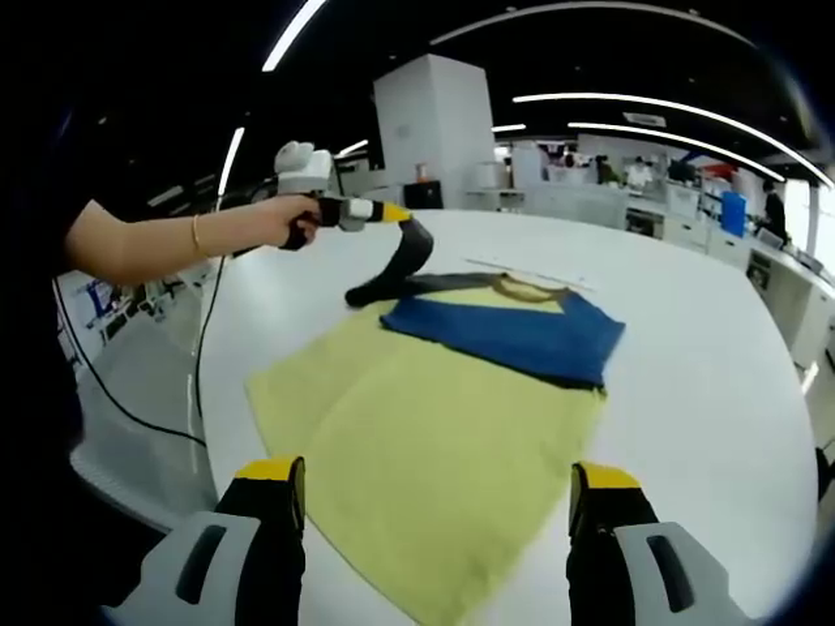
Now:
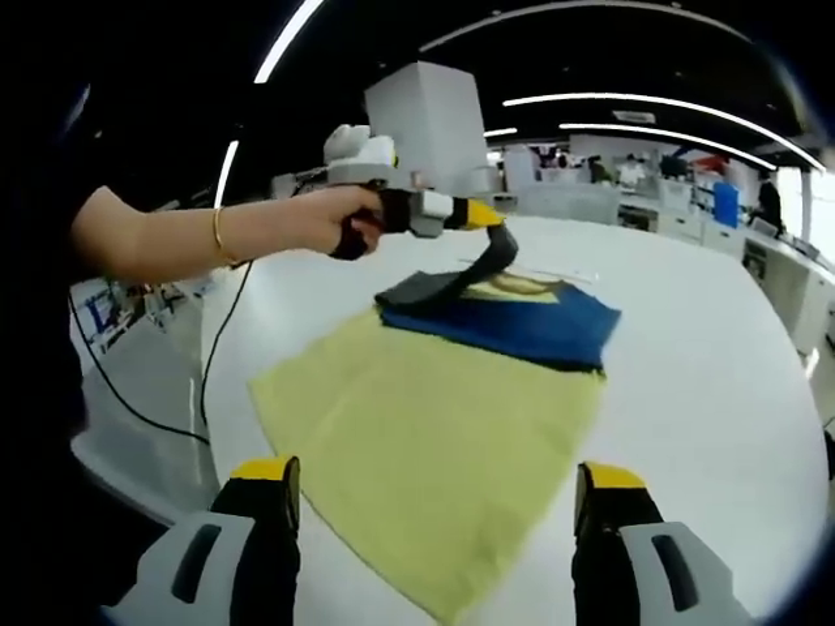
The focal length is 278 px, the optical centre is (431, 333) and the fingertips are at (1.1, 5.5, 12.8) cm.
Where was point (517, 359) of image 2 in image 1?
[518, 372]
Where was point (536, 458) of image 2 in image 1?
[532, 477]
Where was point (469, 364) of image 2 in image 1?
[468, 375]
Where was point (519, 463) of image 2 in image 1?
[516, 482]
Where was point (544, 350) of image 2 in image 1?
[546, 364]
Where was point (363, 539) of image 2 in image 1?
[358, 550]
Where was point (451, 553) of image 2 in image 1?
[444, 569]
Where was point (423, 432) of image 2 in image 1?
[419, 445]
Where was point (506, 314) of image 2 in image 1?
[508, 323]
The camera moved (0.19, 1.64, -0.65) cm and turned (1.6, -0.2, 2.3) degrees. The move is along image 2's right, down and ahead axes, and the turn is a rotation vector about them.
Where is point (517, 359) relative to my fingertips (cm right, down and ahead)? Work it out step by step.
In image 1: (518, 372)
Lens distortion: too large to triangulate
Depth by eye ~ 27.7 cm
Right of the camera ~ 8.9 cm
Down from the camera ~ 2.7 cm
From the fingertips = (right, down, depth) - fingertips = (8.9, 2.7, 27.7) - (1.1, 5.5, 12.8) = (7.8, -2.8, 14.9) cm
Between the fingers? no
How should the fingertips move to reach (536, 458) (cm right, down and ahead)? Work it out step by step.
In image 1: (532, 477)
Lens distortion: too large to triangulate
Depth by eye ~ 17.5 cm
Right of the camera ~ 7.6 cm
Down from the camera ~ 9.0 cm
From the fingertips = (right, down, depth) - fingertips = (7.6, 9.0, 17.5) - (1.1, 5.5, 12.8) = (6.5, 3.5, 4.7) cm
Between the fingers? no
